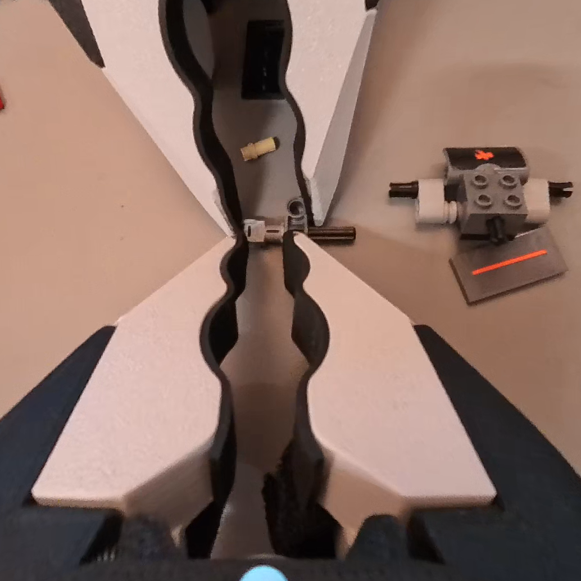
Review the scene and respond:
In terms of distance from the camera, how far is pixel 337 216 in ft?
0.521

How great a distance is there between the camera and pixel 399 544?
0.191ft

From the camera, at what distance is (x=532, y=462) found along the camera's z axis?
7.0 cm

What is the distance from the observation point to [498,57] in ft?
0.540

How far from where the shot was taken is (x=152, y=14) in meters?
0.109

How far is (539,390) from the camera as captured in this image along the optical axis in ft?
0.472

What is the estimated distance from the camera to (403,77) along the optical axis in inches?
6.54
